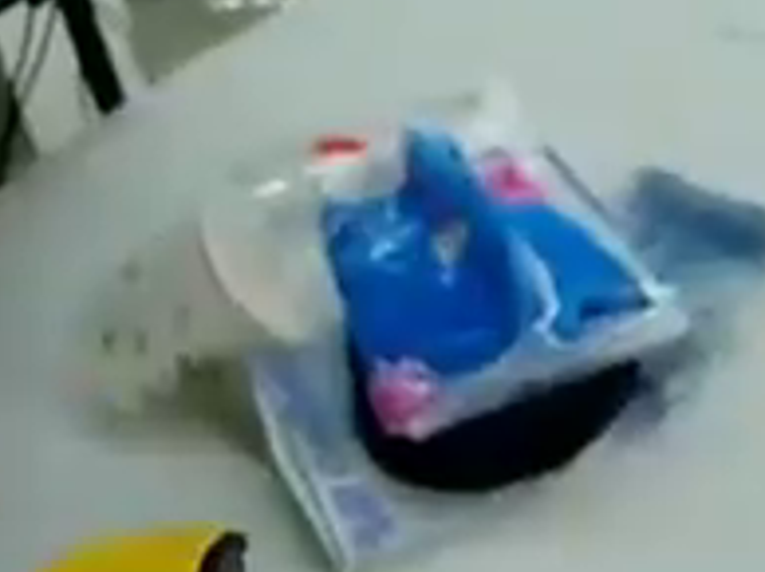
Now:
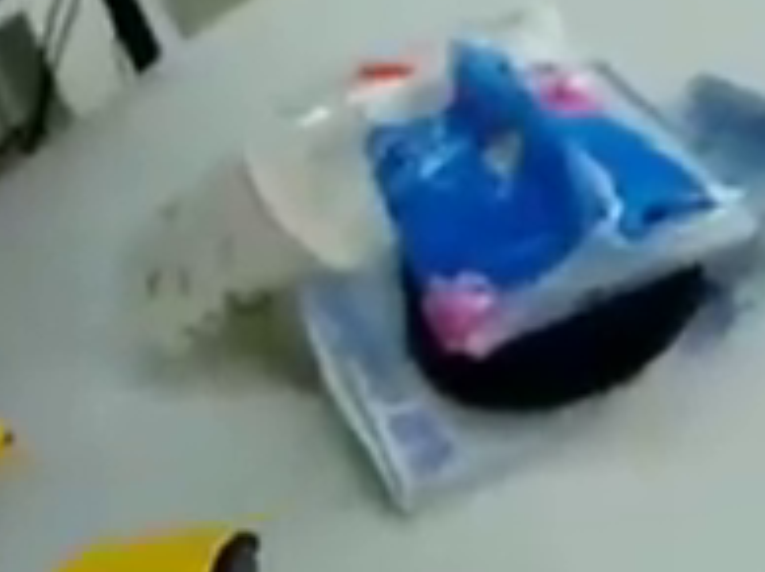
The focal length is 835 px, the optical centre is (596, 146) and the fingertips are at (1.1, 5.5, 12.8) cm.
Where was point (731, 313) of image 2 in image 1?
[663, 406]
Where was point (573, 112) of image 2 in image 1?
[519, 200]
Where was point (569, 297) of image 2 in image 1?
[506, 388]
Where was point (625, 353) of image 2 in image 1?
[559, 441]
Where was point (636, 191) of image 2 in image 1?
[574, 287]
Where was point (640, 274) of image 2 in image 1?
[574, 369]
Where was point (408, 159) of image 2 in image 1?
[359, 239]
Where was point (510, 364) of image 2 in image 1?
[448, 449]
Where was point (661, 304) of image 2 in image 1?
[595, 397]
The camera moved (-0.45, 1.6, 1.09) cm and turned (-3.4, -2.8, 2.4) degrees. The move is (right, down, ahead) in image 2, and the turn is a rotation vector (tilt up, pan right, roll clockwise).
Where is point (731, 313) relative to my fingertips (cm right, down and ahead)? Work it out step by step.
Same point in image 1: (663, 406)
Lens distortion: too large to triangulate
Depth ≈ 27.1 cm
Right of the camera = (x - centre x) · depth / focal length = (731 - 596) · 27.1 / 835 = 4.4 cm
Down from the camera = (y - centre y) · depth / focal length = (313 - 146) · 27.1 / 835 = 5.4 cm
From the fingertips = (right, down, depth) - fingertips = (4.4, 5.4, 27.1) - (1.1, 5.5, 12.8) = (3.3, -0.1, 14.3) cm
Between the fingers? no
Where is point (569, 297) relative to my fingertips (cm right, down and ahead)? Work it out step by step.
Same point in image 1: (506, 388)
Lens distortion: too large to triangulate
Depth ≈ 24.2 cm
Right of the camera = (x - centre x) · depth / focal length = (569 - 596) · 24.2 / 835 = -0.8 cm
Down from the camera = (y - centre y) · depth / focal length = (297 - 146) · 24.2 / 835 = 4.4 cm
From the fingertips = (right, down, depth) - fingertips = (-0.8, 4.4, 24.2) - (1.1, 5.5, 12.8) = (-1.9, -1.1, 11.4) cm
Between the fingers? no
